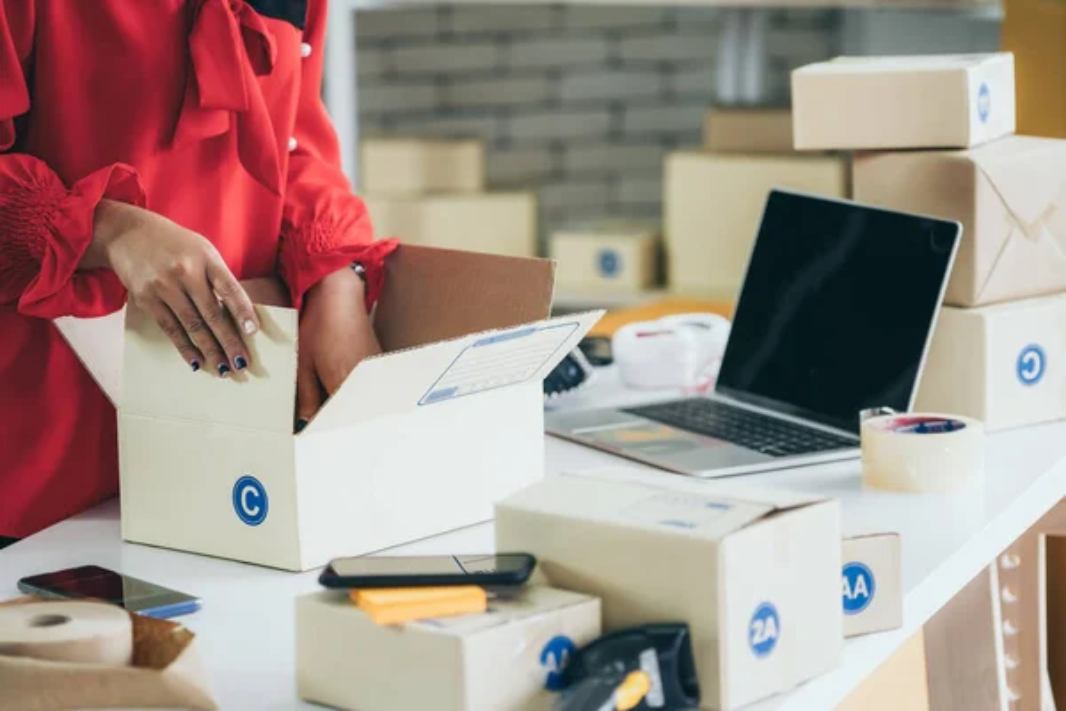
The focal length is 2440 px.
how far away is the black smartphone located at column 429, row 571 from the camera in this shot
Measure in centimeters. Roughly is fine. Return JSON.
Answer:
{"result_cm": 168}
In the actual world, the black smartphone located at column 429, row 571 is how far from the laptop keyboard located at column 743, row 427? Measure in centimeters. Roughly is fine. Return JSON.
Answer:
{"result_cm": 72}
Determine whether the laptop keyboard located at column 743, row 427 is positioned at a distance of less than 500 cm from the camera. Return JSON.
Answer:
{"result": true}
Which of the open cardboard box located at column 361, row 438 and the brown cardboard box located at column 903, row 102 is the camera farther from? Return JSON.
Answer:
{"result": "brown cardboard box"}
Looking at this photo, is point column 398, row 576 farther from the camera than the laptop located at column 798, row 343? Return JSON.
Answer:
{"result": false}
